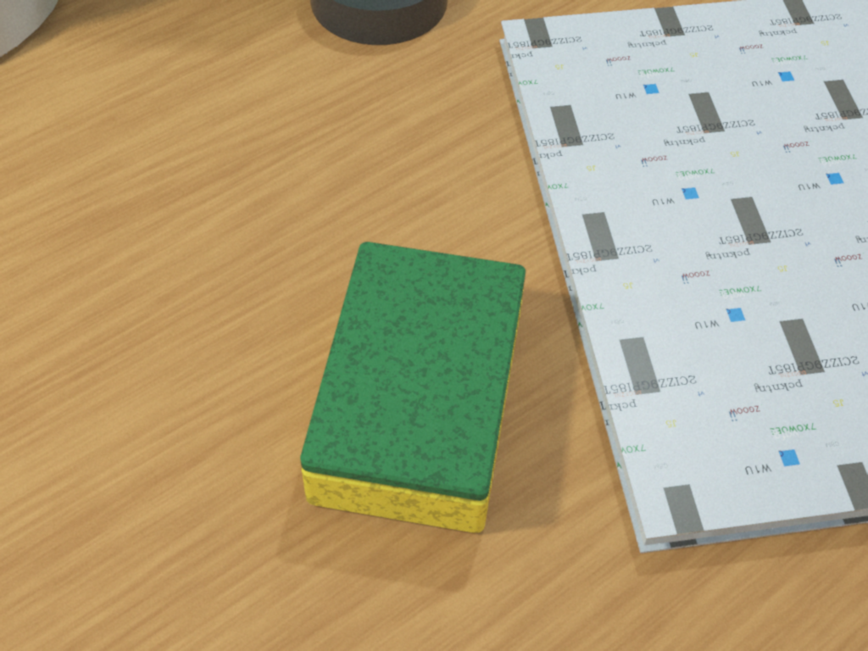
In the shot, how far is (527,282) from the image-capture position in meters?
0.431

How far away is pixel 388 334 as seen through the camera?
381 millimetres

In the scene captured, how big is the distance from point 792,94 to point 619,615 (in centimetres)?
23.8

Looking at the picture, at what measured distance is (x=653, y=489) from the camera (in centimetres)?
36.9

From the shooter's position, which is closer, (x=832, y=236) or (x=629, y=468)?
(x=629, y=468)

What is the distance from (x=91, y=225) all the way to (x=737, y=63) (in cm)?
27.2

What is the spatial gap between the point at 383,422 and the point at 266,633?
0.073 meters

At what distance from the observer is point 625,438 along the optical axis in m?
0.380

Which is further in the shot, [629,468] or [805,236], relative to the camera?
[805,236]

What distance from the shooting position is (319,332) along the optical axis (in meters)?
0.416

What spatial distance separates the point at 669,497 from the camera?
36.8 centimetres

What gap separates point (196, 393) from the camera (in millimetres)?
400

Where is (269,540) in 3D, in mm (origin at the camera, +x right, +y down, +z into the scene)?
(-53, 68, 369)

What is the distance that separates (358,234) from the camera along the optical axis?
443 mm

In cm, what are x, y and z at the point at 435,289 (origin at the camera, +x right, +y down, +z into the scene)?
(0.0, -1.2, 39.2)

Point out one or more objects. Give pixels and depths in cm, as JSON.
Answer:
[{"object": "sponge", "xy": [415, 387], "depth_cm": 36.9}]

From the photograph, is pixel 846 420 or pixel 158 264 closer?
pixel 846 420

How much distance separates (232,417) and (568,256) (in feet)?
0.440
